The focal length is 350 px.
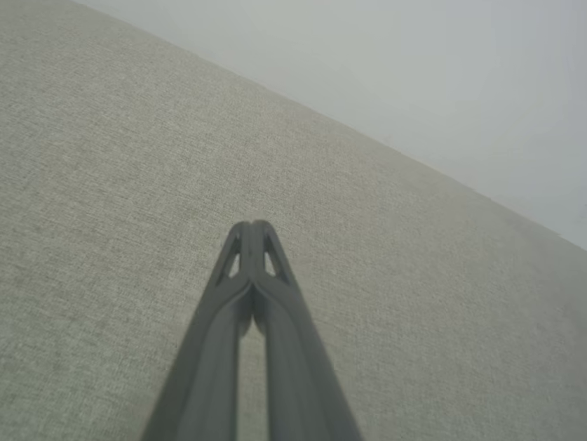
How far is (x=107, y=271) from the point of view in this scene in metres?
0.17

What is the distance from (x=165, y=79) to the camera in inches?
12.81

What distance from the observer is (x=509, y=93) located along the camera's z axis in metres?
0.61

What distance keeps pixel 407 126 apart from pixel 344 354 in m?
0.55

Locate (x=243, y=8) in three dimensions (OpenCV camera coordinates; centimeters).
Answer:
(-8.0, -34.5, 53.8)

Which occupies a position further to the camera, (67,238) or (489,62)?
(489,62)

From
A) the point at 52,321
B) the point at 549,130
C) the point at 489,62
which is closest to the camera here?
the point at 52,321

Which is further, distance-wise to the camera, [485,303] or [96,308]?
[485,303]

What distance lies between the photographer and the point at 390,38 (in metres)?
0.56

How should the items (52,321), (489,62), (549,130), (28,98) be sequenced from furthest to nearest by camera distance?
(549,130) > (489,62) > (28,98) > (52,321)

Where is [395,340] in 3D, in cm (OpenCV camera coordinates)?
(6.6, 7.8, 23.4)

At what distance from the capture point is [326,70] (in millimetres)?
598

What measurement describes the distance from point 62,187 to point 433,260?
0.29 metres

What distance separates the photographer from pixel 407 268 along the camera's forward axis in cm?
28.6

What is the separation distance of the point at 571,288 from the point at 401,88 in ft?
1.28

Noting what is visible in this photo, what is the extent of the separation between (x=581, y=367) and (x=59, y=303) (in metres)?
0.40

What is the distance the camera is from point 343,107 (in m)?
0.64

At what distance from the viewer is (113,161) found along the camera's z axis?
0.22 metres

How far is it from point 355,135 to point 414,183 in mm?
98

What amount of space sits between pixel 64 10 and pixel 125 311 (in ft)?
1.22

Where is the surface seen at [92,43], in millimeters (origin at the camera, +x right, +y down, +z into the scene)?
(-196, -173, 313)

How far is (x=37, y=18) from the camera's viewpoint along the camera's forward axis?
30.6cm

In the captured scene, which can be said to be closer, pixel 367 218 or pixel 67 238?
pixel 67 238
